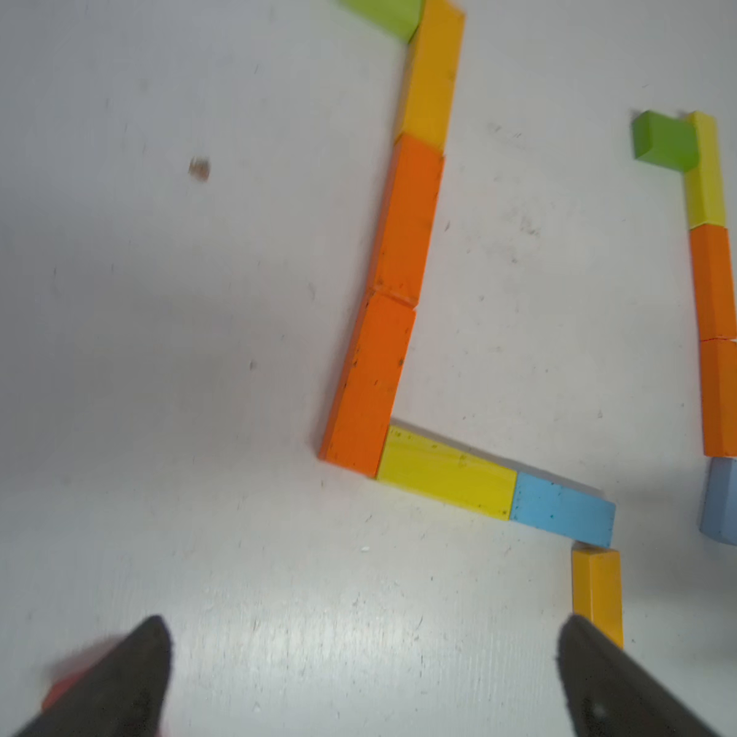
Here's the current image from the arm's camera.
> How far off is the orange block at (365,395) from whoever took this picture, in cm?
Approx. 21.9 cm.
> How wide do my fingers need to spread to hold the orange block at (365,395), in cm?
Approx. 3.1 cm.
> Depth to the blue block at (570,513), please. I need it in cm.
Approx. 26.6 cm.
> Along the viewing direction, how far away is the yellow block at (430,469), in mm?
Approx. 229 mm.
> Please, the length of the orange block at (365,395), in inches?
Approx. 3.5 in.
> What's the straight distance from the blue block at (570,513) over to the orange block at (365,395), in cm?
Approx. 15.8 cm.
